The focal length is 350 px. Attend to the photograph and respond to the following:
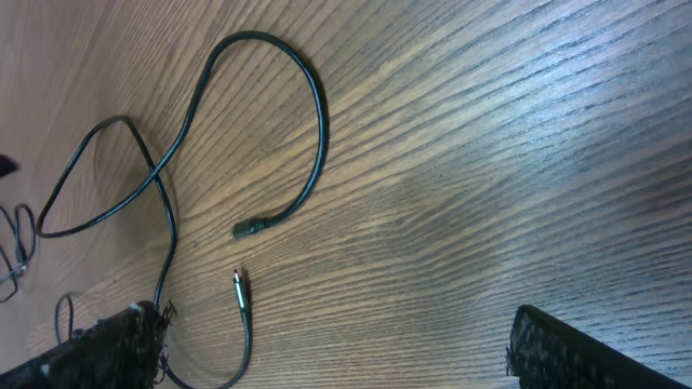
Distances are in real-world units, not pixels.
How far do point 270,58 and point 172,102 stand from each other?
0.388 ft

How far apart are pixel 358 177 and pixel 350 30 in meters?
0.078

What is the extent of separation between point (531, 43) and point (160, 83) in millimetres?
279

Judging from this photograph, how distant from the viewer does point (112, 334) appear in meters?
0.072

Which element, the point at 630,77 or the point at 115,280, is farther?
the point at 115,280

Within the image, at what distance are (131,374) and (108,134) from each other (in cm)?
36.2

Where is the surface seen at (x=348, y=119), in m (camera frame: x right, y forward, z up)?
(0.003, 0.194, 0.040)

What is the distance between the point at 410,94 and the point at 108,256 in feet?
1.372

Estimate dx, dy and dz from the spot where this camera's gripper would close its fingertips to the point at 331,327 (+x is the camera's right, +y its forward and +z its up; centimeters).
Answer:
(-0.7, 13.2, -5.3)

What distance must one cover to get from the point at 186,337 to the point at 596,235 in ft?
1.138

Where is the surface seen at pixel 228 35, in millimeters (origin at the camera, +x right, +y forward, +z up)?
(-78, 238, 107)

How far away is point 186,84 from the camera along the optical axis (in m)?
0.274

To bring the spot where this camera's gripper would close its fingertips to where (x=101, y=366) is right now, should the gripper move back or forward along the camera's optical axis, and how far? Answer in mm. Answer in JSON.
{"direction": "back", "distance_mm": 26}

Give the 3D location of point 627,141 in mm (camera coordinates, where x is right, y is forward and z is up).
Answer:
(104, 127, 19)

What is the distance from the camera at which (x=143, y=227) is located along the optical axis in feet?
1.162

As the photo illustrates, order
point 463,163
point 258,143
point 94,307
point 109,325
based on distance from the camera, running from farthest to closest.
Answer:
point 94,307 > point 258,143 > point 463,163 > point 109,325

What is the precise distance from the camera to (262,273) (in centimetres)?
25.8

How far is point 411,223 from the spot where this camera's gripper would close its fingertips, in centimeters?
9.7

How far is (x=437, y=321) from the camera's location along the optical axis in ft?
0.600

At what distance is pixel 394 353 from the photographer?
20.2cm

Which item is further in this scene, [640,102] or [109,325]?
[640,102]

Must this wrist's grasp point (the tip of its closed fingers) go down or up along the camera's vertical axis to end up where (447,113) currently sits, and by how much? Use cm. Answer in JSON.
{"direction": "up", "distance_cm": 7.1}

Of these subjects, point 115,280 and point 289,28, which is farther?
point 115,280

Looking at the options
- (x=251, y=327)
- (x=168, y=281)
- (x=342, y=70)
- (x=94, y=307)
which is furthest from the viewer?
(x=94, y=307)

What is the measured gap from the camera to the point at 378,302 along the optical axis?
0.664 feet

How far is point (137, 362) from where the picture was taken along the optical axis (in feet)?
0.266

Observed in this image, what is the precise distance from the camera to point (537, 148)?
14.4cm
